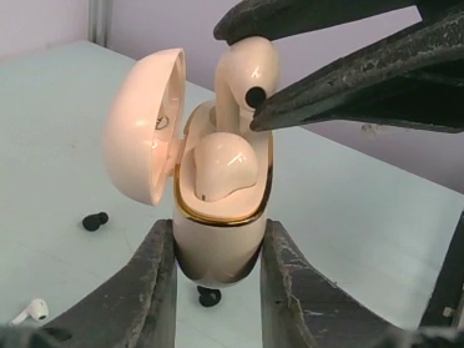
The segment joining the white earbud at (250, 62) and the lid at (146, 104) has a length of 0.025 m.
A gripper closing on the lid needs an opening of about 0.016 m.
